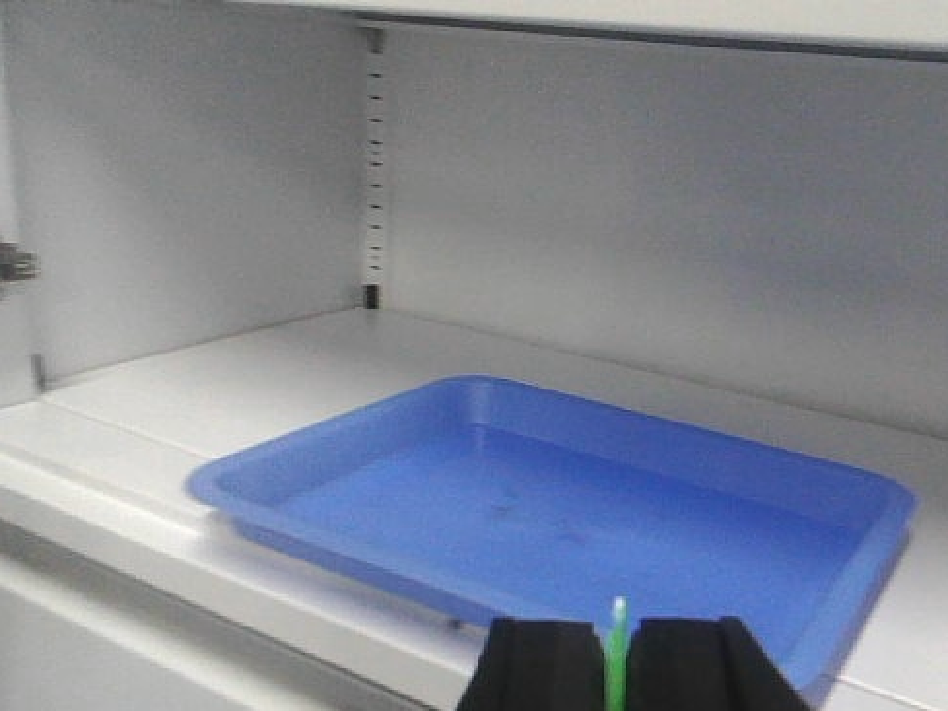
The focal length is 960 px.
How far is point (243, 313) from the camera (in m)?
0.827
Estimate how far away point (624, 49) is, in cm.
75.7
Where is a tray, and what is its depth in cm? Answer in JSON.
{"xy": [484, 496], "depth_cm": 56.3}
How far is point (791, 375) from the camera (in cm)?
77.1
